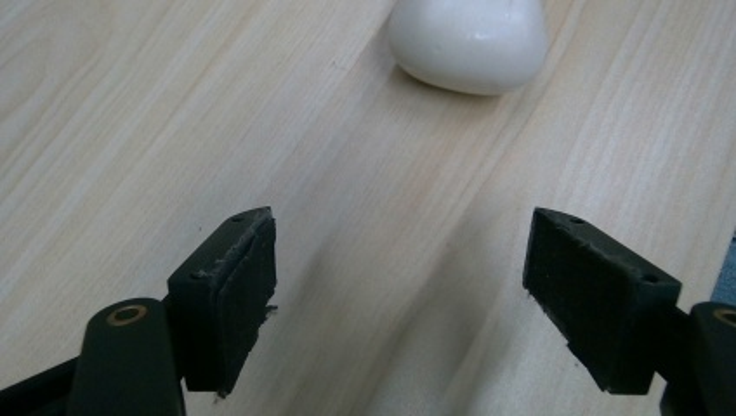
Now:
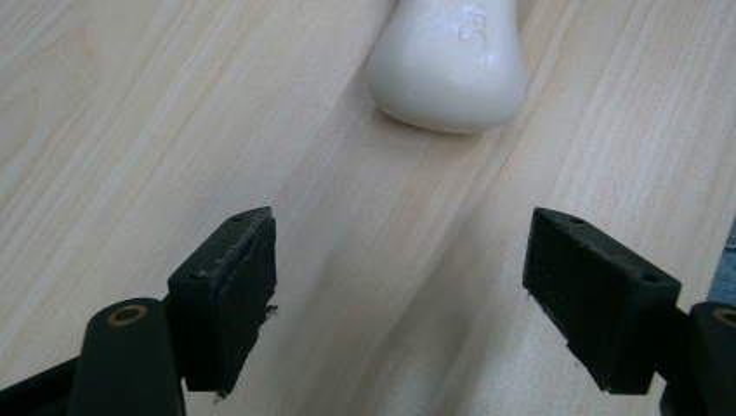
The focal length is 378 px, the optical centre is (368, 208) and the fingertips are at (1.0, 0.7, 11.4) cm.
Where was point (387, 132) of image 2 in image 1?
[405, 93]
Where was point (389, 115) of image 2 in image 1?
[408, 73]
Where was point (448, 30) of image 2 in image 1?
out of view
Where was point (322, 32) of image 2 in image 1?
out of view
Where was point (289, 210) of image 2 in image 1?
[302, 167]
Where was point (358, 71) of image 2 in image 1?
[377, 34]
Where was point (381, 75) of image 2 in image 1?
[403, 29]
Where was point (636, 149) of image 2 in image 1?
[652, 122]
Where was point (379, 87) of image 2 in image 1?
[400, 42]
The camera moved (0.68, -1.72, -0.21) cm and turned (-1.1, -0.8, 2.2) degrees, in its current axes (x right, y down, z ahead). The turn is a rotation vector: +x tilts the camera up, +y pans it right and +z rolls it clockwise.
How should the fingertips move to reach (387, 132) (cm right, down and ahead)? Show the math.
Match in image 1: (405, 93)
Lens distortion: small
With the camera's turn undone = (405, 93) rotated by (1.1, 0.8, -2.2) degrees = (406, 83)
Shift in y = 83 - 132 = -49 px
Pixels from centre = 83 - 208 = -125 px
Depth = (focal length * move down - pixels from centre * move ahead) / shift = (378 * (-1.72) - (-125) * (-0.21)) / (-49) = (-650.16 - 26.25) / (-49) = -676.41 / (-49) = 13.8 cm
Right of the camera = (x - centre x) * depth / focal length = (387 - 368) * 13.8 / 378 = 0.7 cm
Down from the camera = (y - centre y) * depth / focal length = (132 - 208) * 13.8 / 378 = -2.8 cm
Offset = (right, down, depth) - fingertips = (0.7, -2.8, 13.8) - (1.0, 0.7, 11.4) = (-0.3, -3.5, 2.4) cm
Between the fingers? no
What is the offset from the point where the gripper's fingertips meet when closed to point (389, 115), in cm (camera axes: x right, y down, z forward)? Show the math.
Match in image 1: (408, 73)
Lens distortion: small
With the camera's turn undone = (408, 73) rotated by (1.1, 0.8, -2.2) degrees = (408, 63)
Shift in y = 63 - 115 = -52 px
Pixels from centre = 63 - 208 = -145 px
Depth = (focal length * move down - pixels from centre * move ahead) / shift = (378 * (-1.72) - (-145) * (-0.21)) / (-52) = (-650.16 - 30.45) / (-52) = -680.61 / (-52) = 13.1 cm
Right of the camera = (x - centre x) * depth / focal length = (389 - 368) * 13.1 / 378 = 0.7 cm
Down from the camera = (y - centre y) * depth / focal length = (115 - 208) * 13.1 / 378 = -3.2 cm
Offset = (right, down, depth) - fingertips = (0.7, -3.2, 13.1) - (1.0, 0.7, 11.4) = (-0.3, -3.9, 1.7) cm
Between the fingers? no
